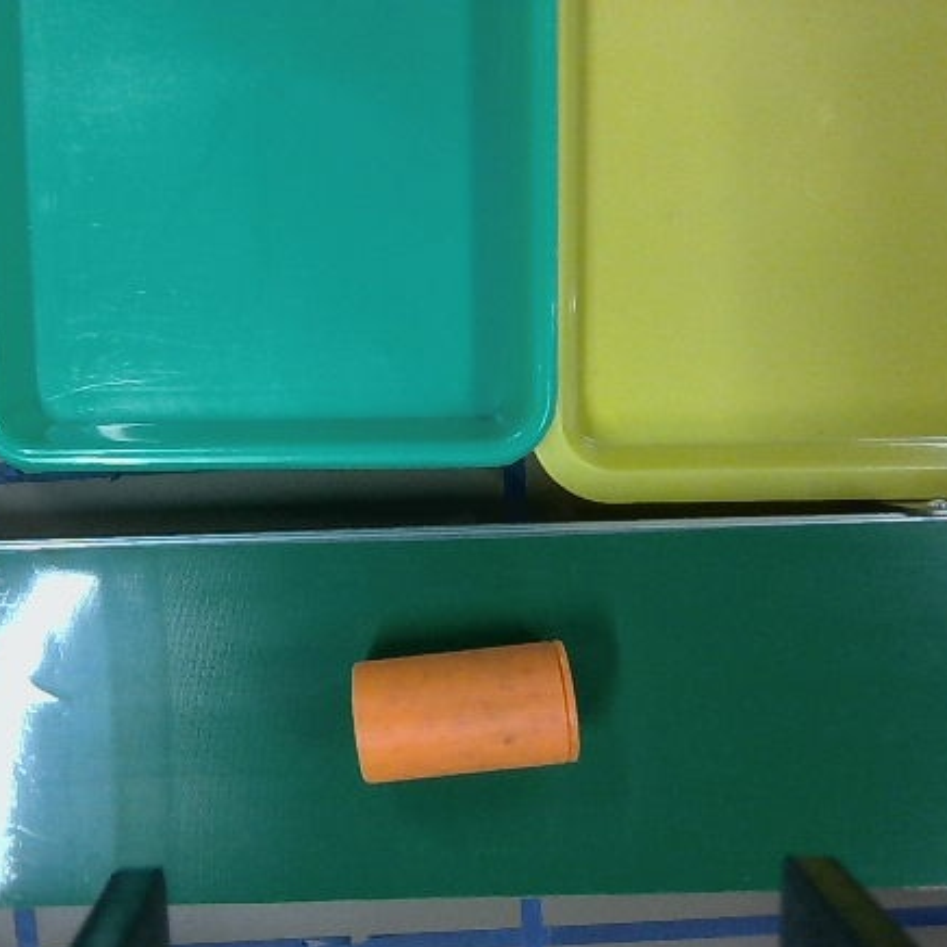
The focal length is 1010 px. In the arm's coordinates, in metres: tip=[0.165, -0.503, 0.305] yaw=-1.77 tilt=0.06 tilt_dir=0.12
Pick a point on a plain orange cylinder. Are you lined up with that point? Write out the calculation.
Plain orange cylinder: pixel (472, 711)
Spot straight below the gripper: (437, 634)
Error right in the picture: about 0.012 m
Error up in the picture: about -0.025 m
Picture right, in the arm's axes = (cos(yaw), sin(yaw)) = (cos(-1.77), sin(-1.77)) = (-0.198, -0.980)
Picture up, in the arm's axes = (-sin(yaw), cos(yaw)) = (0.980, -0.198)
Move = error right * picture right + error up * picture up = 0.012 * (-0.198, -0.980) + (-0.025) * (0.980, -0.198) = (-0.027, -0.007) m
Target = tip + move = (0.165, -0.503) + (-0.027, -0.007) = (0.138, -0.510) m
Distance to move = sqrt((-0.027)^2 + (-0.007)^2) = 0.028 m
Lined up (within 0.02 m)? 0.028 >= 0.02, so no
